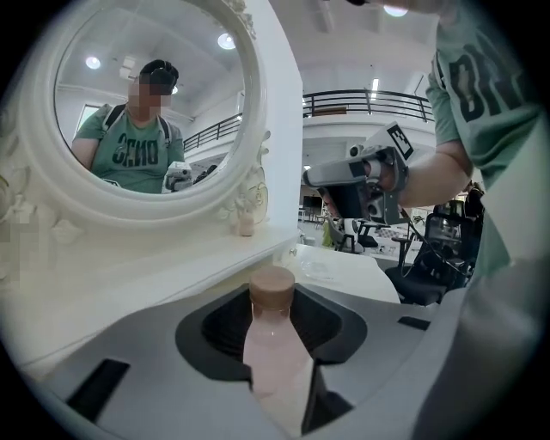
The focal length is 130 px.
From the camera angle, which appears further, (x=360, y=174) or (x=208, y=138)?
(x=208, y=138)

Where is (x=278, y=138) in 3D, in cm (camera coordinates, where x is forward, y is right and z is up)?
(48.5, 1.5, 33.7)

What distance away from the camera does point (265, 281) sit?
88mm

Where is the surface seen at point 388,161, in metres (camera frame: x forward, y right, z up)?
(0.142, 0.164, 0.084)

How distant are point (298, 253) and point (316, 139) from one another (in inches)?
116.32

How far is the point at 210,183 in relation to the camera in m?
0.247

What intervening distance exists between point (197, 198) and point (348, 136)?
2978 mm

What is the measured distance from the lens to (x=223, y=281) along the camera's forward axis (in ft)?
0.554

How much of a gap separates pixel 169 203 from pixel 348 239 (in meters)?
1.680

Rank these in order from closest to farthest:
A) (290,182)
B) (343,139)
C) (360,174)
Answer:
(360,174)
(290,182)
(343,139)

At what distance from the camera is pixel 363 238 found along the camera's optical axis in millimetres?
1552

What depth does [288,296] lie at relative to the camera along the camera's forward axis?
0.084 metres

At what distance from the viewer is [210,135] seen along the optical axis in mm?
3791

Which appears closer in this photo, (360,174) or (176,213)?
(360,174)

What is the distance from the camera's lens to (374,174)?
0.493ft

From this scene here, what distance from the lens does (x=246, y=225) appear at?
0.330m

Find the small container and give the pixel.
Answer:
(271, 344)

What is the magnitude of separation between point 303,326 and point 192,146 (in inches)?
237.10
